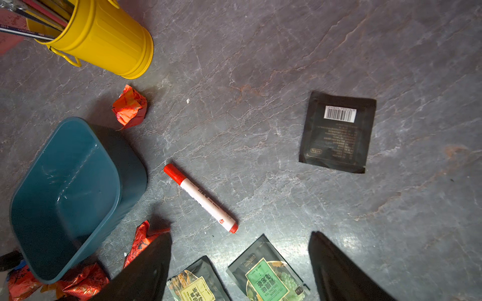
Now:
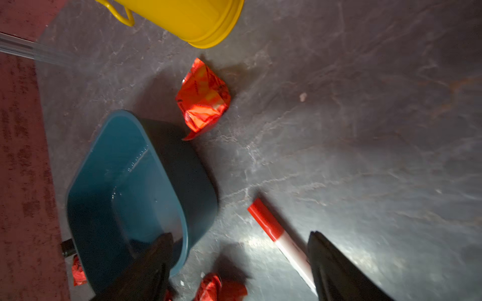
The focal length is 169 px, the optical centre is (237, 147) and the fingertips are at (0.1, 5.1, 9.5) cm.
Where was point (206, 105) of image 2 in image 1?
[130, 108]
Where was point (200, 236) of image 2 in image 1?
[133, 201]
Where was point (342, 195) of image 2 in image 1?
[212, 148]
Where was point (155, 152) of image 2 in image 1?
[100, 143]
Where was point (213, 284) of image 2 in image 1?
[143, 225]
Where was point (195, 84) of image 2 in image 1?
[124, 99]
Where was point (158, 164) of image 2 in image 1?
[103, 151]
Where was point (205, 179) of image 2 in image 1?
[138, 161]
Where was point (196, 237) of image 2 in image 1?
[126, 198]
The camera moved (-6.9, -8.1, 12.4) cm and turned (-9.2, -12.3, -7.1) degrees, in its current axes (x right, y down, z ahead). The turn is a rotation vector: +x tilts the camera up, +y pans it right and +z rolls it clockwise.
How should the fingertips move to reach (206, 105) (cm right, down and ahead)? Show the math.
Same point in image 1: (130, 108)
Lens distortion: small
With the camera's turn undone = (130, 108) rotated by (9.2, 12.3, 7.1) degrees = (178, 73)
Parallax in y = 73 − 105 = -32 px
Pixels from centre = 73 − 147 = -74 px
Depth = (focal length × move down − pixels from centre × move ahead) ÷ parallax = (169 × (-8.1) − (-74) × 12.4) ÷ (-32) = (-1368.9 − (-917.6)) ÷ (-32) = -451.3 ÷ (-32) = 14.1 cm
Right of the camera ≈ -2.6 cm
Down from the camera ≈ -3.3 cm
From the fingertips = (right, down, depth) − fingertips = (-2.6, -3.3, 14.1) − (0.1, 5.1, 9.5) = (-2.7, -8.4, 4.6) cm
Would the fingertips close on that exact spot? no
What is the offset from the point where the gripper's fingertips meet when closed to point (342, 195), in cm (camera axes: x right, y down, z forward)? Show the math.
Same point in image 1: (212, 148)
Lens distortion: small
With the camera's turn undone = (212, 148) rotated by (9.2, 12.3, 7.1) degrees = (250, 120)
Parallax in x = 250 − 342 = -92 px
Pixels from centre = 250 − 237 = 13 px
Depth = (focal length × move right − pixels from centre × move ahead) ÷ parallax = (169 × (-6.9) − 13 × 12.4) ÷ (-92) = (-1166.1 − 161.2) ÷ (-92) = -1327.3 ÷ (-92) = 14.4 cm
Right of the camera ≈ 8.9 cm
Down from the camera ≈ 3.8 cm
From the fingertips = (right, down, depth) − fingertips = (8.9, 3.8, 14.4) − (0.1, 5.1, 9.5) = (8.8, -1.3, 4.9) cm
Would the fingertips close on that exact spot? no
